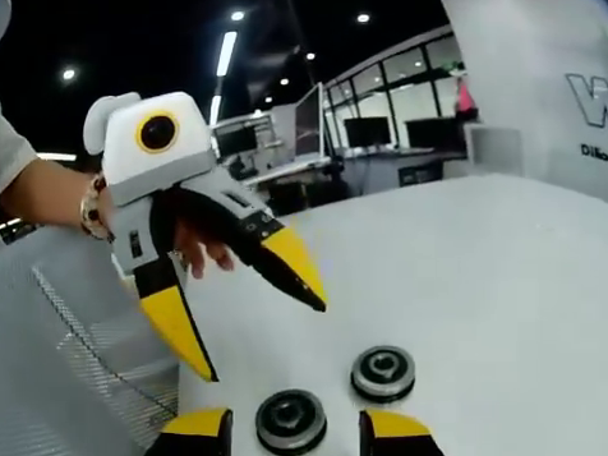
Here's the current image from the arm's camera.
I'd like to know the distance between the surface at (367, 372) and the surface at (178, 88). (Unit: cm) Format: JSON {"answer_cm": 466.2}
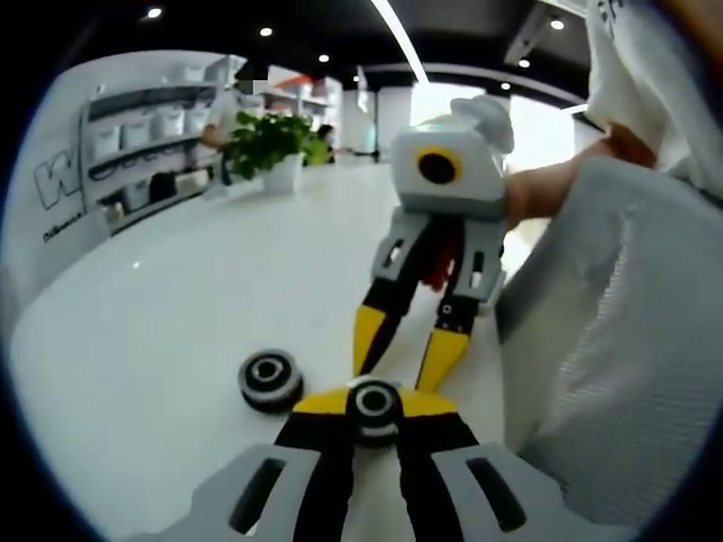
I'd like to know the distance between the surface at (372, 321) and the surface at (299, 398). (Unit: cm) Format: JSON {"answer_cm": 6.9}
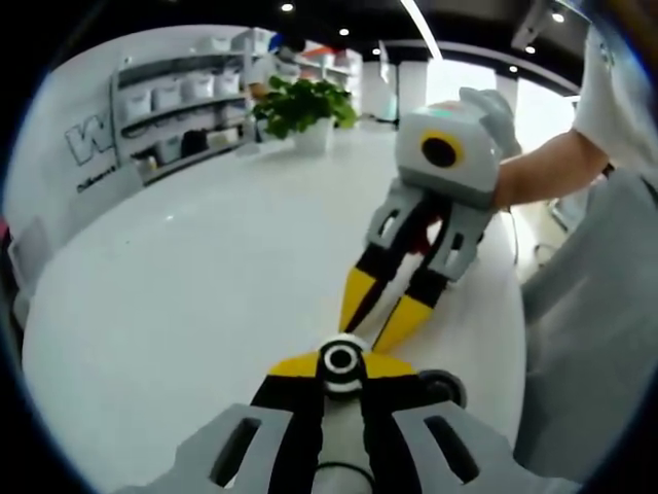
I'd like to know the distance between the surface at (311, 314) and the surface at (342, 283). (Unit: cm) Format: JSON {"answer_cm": 4.5}
